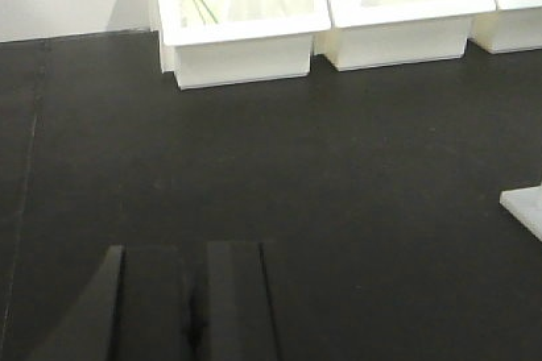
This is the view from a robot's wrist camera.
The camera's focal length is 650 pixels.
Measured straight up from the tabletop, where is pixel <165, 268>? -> 18.9 cm
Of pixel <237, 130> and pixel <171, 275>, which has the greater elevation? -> Pixel <171, 275>
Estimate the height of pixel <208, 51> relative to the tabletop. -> 4.0 cm
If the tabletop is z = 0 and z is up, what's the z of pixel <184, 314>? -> 19.0 cm
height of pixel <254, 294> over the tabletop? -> 19.1 cm
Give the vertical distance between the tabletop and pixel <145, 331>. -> 19.1 cm
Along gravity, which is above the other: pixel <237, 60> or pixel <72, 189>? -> Pixel <237, 60>
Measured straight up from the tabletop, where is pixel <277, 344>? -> 19.2 cm
